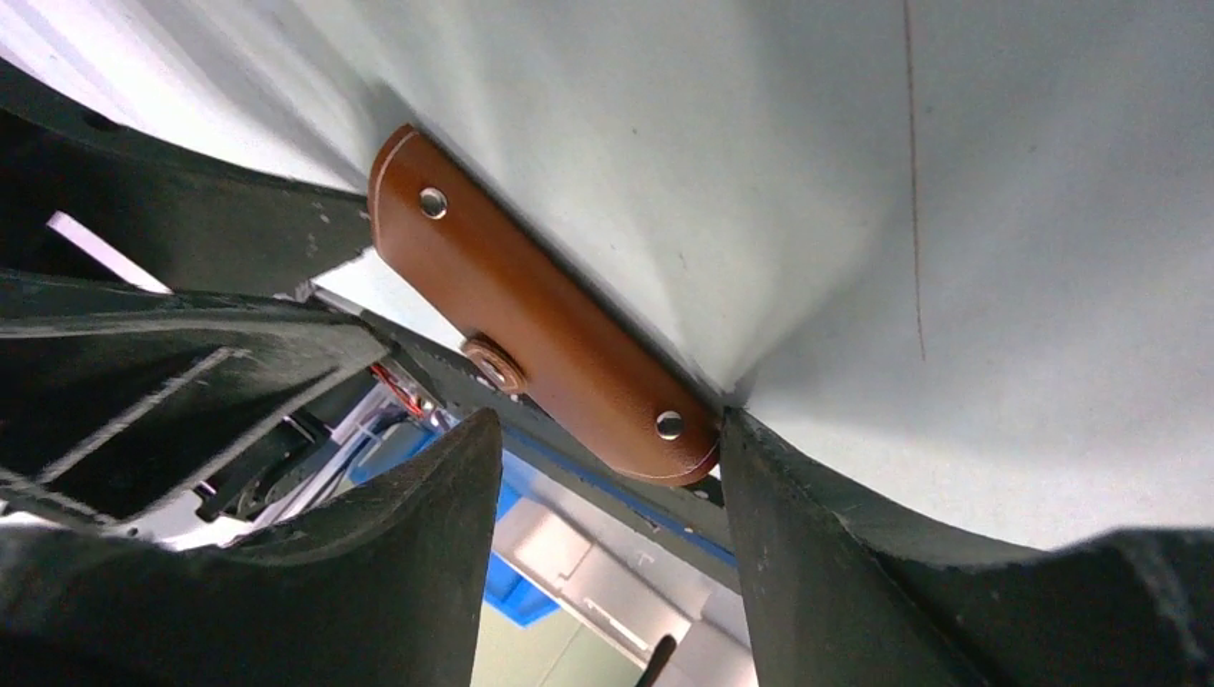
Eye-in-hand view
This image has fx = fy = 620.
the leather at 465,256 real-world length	10.4 cm.
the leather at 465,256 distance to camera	13.7 cm.
